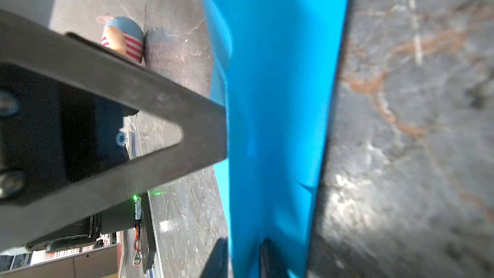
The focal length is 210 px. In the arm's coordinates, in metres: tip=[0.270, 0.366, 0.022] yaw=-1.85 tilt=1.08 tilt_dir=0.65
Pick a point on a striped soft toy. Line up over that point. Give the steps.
Striped soft toy: pixel (122, 39)
Going straight down, the gripper lands at: (262, 241)
Gap right in the image ≈ -0.334 m
Gap up in the image ≈ 0.227 m
Image right, in the arm's axes = (cos(yaw), sin(yaw)) = (cos(-1.85), sin(-1.85)) = (-0.276, -0.961)
Image up, in the arm's axes = (-sin(yaw), cos(yaw)) = (0.961, -0.276)
Move = gap right × image right + gap up × image up = -0.334 × (-0.276, -0.961) + 0.227 × (0.961, -0.276) = (0.310, 0.258) m
Target = tip + move = (0.270, 0.366) + (0.310, 0.258) = (0.580, 0.624) m
Length of the move = √(0.310² + 0.258²) = 0.403 m
Already lined up (within 0.02 m)? 0.403 ≥ 0.02, so no
